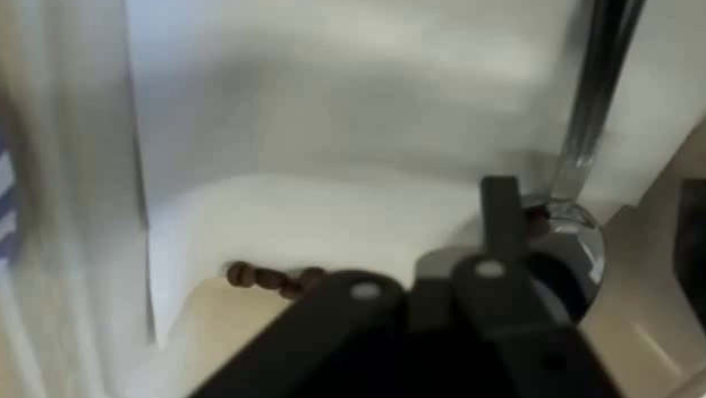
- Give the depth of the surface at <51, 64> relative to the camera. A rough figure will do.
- 119 millimetres, roughly.
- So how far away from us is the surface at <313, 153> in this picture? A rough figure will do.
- 193 millimetres from the camera.
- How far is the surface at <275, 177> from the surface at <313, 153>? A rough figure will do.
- Around 15 millimetres, point to point.
